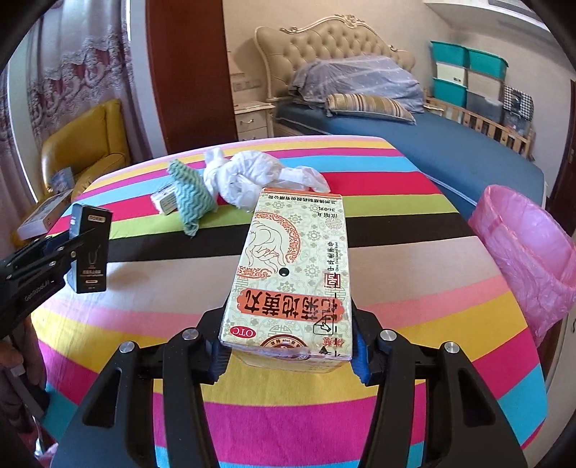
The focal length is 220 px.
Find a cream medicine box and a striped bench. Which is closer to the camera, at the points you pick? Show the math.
Cream medicine box: at (293, 273), depth: about 9.7 cm
Striped bench: at (413, 252), depth: about 19.1 cm
Depths: 9.7 < 19.1
Closer: cream medicine box
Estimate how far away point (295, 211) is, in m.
0.121
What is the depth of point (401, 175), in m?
0.306
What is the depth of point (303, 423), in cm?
9.8
